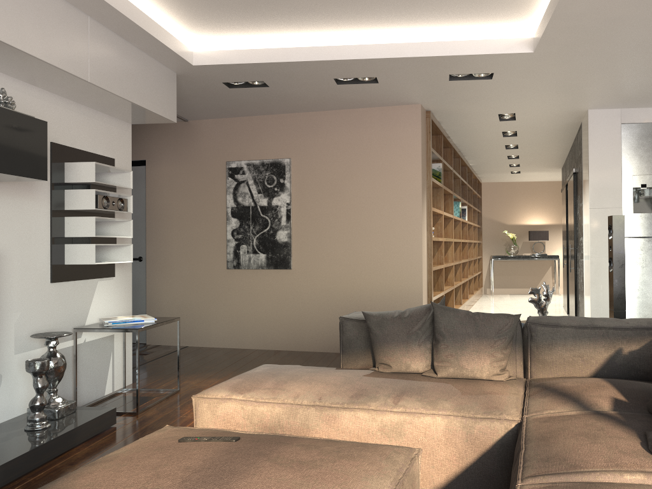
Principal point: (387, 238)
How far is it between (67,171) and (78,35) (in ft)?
3.00

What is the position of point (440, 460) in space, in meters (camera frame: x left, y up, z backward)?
(-0.22, -0.93, -2.36)

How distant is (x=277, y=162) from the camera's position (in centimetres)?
591

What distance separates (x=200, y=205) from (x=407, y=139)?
2.41 m

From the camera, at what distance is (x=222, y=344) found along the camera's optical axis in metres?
6.09

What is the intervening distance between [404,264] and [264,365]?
251 centimetres

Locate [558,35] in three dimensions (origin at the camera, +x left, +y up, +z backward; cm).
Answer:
(-116, 137, -378)

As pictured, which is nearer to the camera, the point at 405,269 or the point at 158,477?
the point at 158,477

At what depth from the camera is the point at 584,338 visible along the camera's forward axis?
9.53 ft

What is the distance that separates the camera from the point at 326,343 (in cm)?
578

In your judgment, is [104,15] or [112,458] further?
[104,15]

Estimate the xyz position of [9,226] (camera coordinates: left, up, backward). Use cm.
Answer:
(219, 7, -324)

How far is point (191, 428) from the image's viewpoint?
2.18 metres

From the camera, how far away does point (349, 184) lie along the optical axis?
5737 millimetres

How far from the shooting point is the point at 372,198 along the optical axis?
5.67m

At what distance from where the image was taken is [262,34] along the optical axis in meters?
4.21

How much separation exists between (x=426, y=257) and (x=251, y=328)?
2.03 meters

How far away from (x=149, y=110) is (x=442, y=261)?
3762mm

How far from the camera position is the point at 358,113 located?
225 inches

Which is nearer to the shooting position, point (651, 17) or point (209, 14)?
point (651, 17)

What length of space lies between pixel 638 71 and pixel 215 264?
4.53 meters

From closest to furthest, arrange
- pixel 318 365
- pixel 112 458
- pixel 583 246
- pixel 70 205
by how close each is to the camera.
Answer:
pixel 112 458
pixel 70 205
pixel 318 365
pixel 583 246

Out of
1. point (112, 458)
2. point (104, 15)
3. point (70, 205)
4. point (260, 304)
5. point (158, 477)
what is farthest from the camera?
point (260, 304)
